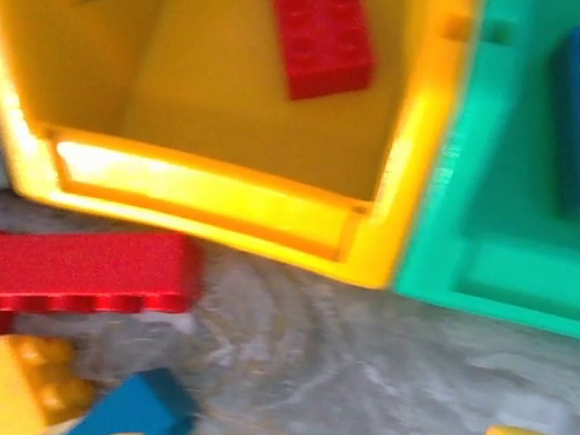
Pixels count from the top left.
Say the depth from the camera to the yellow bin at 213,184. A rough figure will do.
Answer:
about 6 in
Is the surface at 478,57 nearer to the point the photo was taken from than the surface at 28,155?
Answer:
yes
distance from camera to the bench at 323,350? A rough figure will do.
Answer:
about 7 in
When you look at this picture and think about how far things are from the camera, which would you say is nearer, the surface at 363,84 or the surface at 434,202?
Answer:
the surface at 434,202
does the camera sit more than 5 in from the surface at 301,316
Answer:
yes
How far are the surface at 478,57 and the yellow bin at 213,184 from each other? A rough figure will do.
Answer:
about 3 in
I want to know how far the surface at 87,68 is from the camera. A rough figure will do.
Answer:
about 7 in
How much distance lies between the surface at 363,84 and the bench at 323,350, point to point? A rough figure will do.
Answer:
about 4 in
